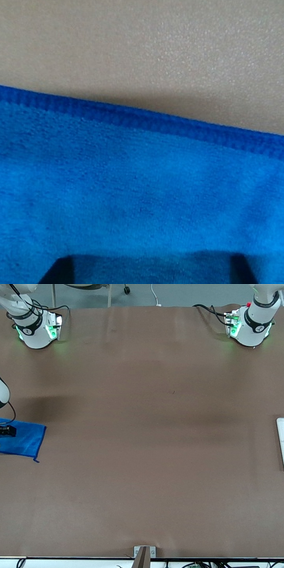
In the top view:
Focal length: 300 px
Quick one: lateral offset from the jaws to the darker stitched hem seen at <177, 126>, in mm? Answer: 13 mm to the right
